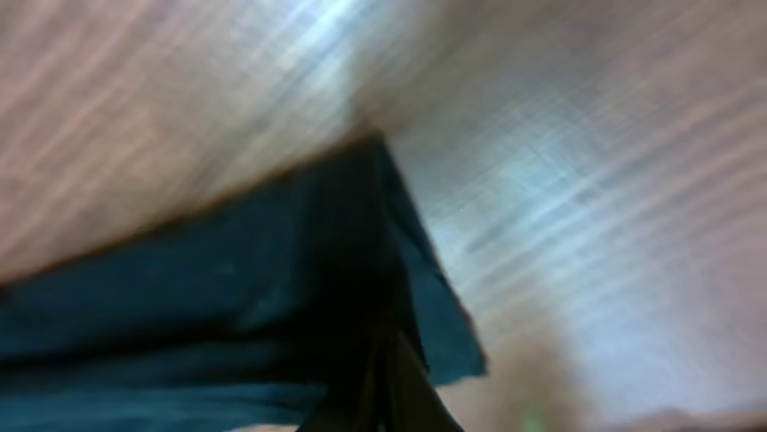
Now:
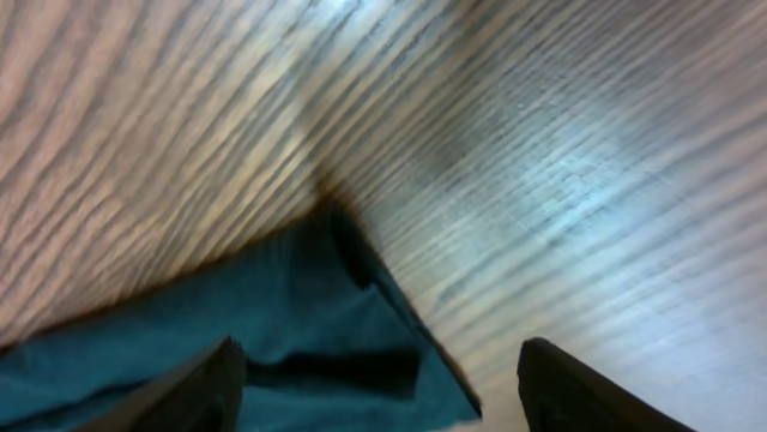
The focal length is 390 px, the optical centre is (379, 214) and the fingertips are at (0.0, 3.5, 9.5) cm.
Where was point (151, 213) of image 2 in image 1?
[188, 140]
